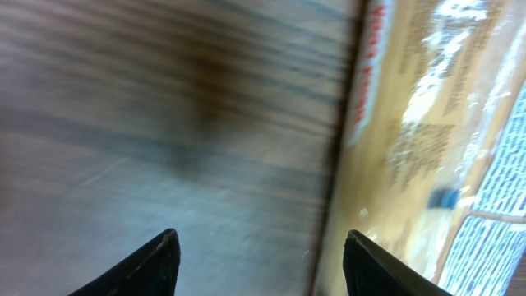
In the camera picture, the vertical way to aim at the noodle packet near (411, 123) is up.
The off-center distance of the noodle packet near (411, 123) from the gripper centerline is 68 mm right.
